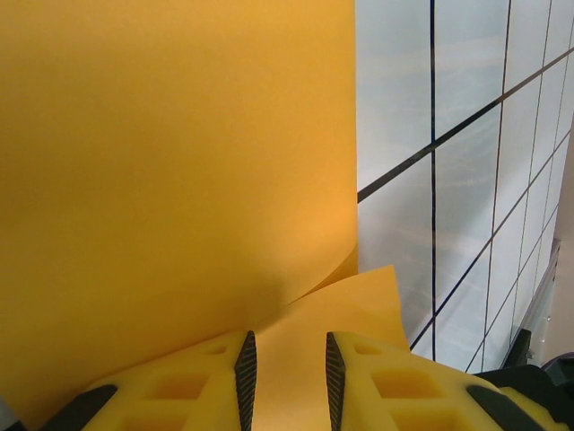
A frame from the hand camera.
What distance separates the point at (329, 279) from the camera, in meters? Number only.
0.115

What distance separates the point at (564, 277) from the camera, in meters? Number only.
0.595

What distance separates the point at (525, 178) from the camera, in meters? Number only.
0.303

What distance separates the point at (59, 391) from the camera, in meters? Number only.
0.063

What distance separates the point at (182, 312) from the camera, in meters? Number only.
0.078

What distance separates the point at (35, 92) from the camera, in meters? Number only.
0.053

